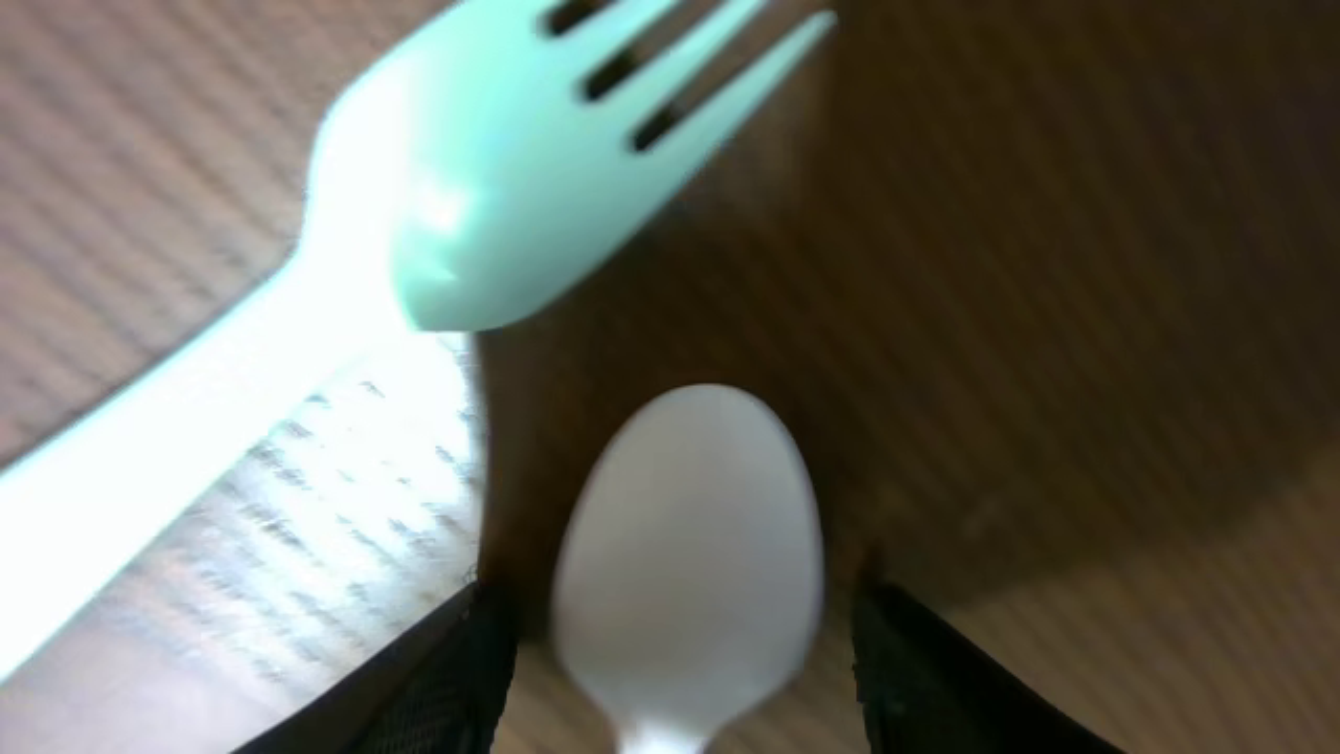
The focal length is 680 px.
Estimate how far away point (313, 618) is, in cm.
9.5
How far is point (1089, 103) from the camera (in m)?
0.072
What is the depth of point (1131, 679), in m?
0.104
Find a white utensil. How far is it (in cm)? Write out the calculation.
Pixel: (691, 562)
Endpoints: (557, 569), (821, 569)
Size in the image = 821 − 557 = 264 px
True size ≈ 3.5 cm
Depth = focal length × true size / size in the image = 680 × 3.5 / 264 = 9.0 cm
